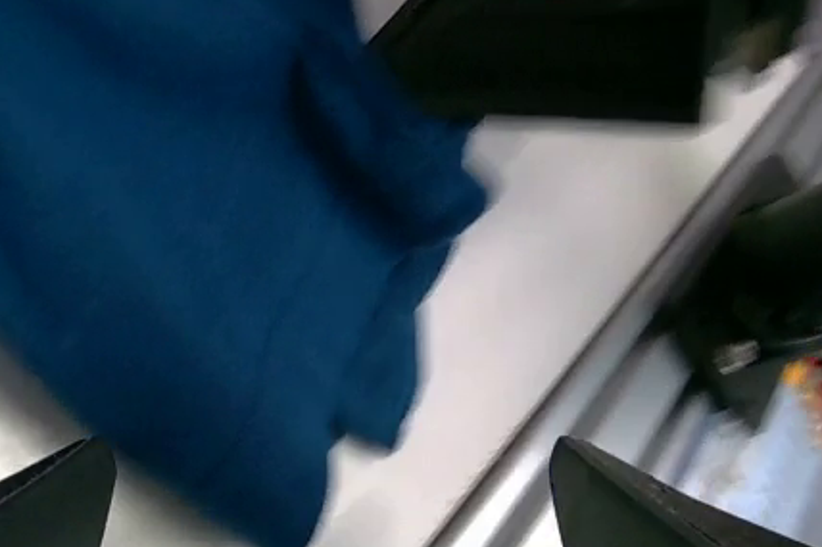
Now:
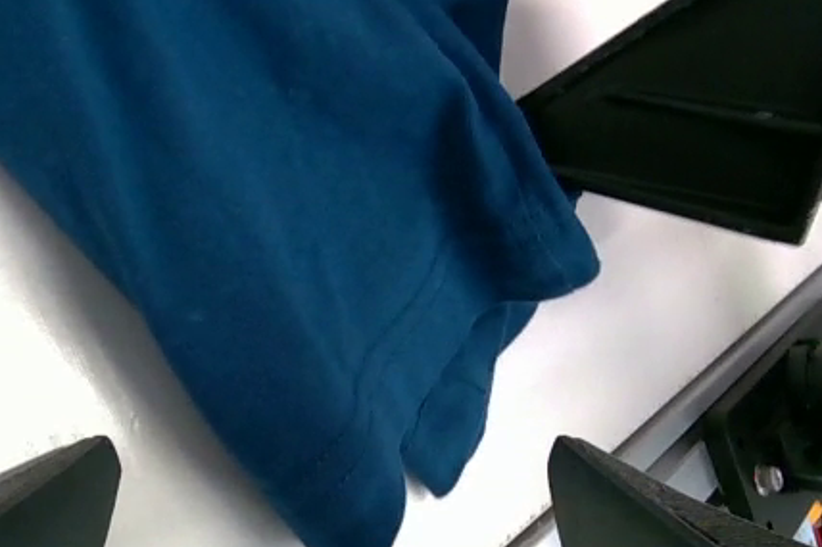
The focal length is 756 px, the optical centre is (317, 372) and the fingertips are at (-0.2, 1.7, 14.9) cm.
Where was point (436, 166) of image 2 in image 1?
[298, 130]
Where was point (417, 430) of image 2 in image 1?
[349, 396]
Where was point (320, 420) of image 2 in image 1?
[227, 412]
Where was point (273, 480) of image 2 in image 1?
[187, 483]
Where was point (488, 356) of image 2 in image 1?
[410, 305]
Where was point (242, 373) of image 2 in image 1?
[133, 382]
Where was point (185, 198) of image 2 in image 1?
[31, 224]
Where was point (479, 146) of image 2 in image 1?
[327, 103]
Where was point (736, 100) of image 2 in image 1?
out of view
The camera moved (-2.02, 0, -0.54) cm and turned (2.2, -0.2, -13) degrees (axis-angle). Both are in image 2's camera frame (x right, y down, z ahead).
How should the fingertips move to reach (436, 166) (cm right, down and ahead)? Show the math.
Same point in image 1: (298, 130)
Lens distortion: small
With the camera's turn undone = (298, 130) rotated by (-2.2, 0.2, 13) degrees = (352, 164)
Disparity in x = 352 - 436 = -84 px
Pixels from centre = 352 - 317 = 35 px
Depth = (focal length · move right - pixels from centre · move ahead) / disparity = (756 · (-2.02) - 35 · (-0.54)) / (-84) = (-1527.12 - (-18.9)) / (-84) = -1508.22 / (-84) = 18.0 cm
Right of the camera = (x - centre x) · depth / focal length = (436 - 317) · 18.0 / 756 = 2.8 cm
Down from the camera = (y - centre y) · depth / focal length = (166 - 372) · 18.0 / 756 = -4.9 cm
From the fingertips = (right, down, depth) - fingertips = (2.8, -4.9, 18.0) - (-0.2, 1.7, 14.9) = (3.0, -6.6, 3.1) cm
If I closed now, would that point be between the fingertips? no
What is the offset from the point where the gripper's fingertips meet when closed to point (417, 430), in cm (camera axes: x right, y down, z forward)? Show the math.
Same point in image 1: (349, 396)
Lens distortion: small
With the camera's turn undone = (349, 396) rotated by (-2.2, 0.2, 13) degrees = (342, 432)
Disparity in x = 342 - 417 = -75 px
Pixels from centre = 342 - 317 = 25 px
Depth = (focal length · move right - pixels from centre · move ahead) / disparity = (756 · (-2.02) - 25 · (-0.54)) / (-75) = (-1527.12 - (-13.5)) / (-75) = -1513.62 / (-75) = 20.2 cm
Right of the camera = (x - centre x) · depth / focal length = (417 - 317) · 20.2 / 756 = 2.7 cm
Down from the camera = (y - centre y) · depth / focal length = (430 - 372) · 20.2 / 756 = 1.5 cm
From the fingertips = (right, down, depth) - fingertips = (2.7, 1.5, 20.2) - (-0.2, 1.7, 14.9) = (2.9, -0.2, 5.3) cm
If I closed now, would that point be between the fingertips? no
